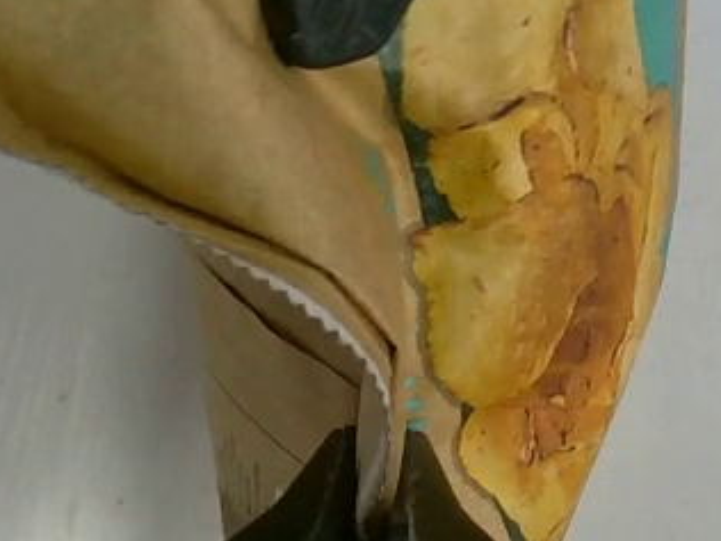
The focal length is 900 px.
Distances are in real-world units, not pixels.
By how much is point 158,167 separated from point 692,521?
1.148ft

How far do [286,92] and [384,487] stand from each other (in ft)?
0.167

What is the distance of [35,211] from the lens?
27.5 cm

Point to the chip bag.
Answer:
(530, 295)

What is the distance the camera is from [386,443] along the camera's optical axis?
11.5 cm

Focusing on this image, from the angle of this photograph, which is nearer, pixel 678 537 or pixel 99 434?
pixel 99 434

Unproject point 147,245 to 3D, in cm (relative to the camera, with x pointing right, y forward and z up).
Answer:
(-6.7, 28.8, 0.7)

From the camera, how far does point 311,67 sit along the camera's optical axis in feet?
0.360

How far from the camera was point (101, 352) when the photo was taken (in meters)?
0.280

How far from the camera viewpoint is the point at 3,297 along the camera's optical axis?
0.270 metres

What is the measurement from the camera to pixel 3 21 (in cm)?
9.6

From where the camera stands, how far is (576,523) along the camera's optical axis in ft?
1.161

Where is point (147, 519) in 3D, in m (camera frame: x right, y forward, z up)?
(-0.068, 0.282, -0.079)

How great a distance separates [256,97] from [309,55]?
0.011 m

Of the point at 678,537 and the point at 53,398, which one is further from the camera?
the point at 678,537

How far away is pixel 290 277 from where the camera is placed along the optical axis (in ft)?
0.342
